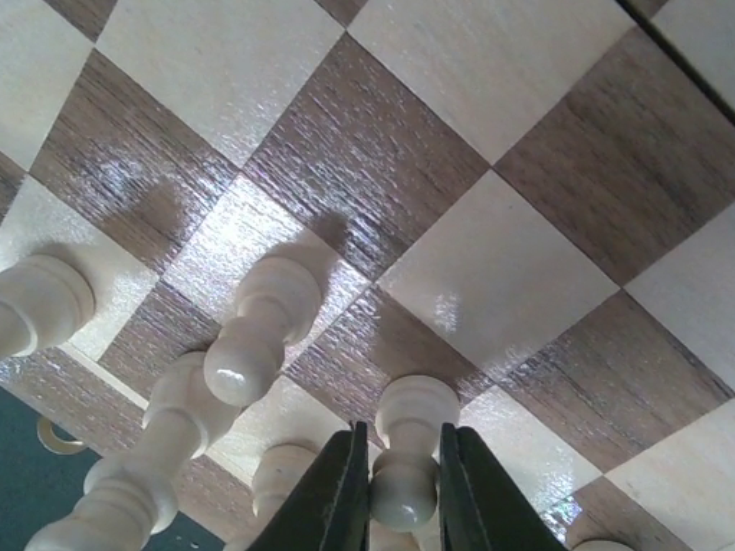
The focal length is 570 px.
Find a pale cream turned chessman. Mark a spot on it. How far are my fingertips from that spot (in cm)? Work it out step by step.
Where the fingertips would meet: at (404, 456), depth ≈ 9.6 cm
Pale cream turned chessman: at (417, 403), depth ≈ 10.4 cm
Forward = object depth - fingertip depth = 10.4 - 9.6 = 0.8 cm
Right of the fingertips ≈ 0.3 cm
Down from the fingertips ≈ -0.7 cm
Total distance = √(forward² + right² + down²) = √(0.8² + 0.3² + (-0.7)²) = 1.1 cm
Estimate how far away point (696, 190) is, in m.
0.086
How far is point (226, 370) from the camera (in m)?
0.081
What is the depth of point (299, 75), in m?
0.088
